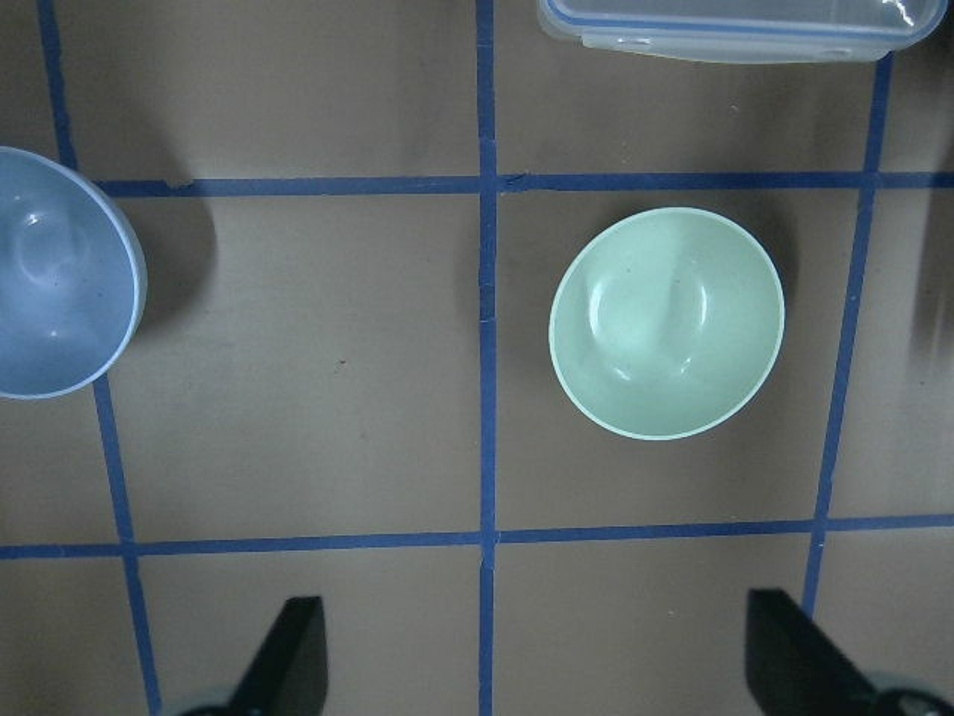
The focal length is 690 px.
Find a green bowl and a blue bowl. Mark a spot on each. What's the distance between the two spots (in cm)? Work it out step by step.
Green bowl: pixel (667, 316), depth ≈ 44.5 cm
Blue bowl: pixel (70, 254), depth ≈ 40.7 cm
Offset across the image ≈ 36.2 cm
Depth offset = 44.5 − 40.7 = 3.8 cm
Distance = √(offset across the image² + depth offset²) = √(36.2² + 3.8²) = 36.4 cm
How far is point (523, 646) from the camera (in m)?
0.511
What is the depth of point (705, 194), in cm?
42.8
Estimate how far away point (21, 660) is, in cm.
49.4
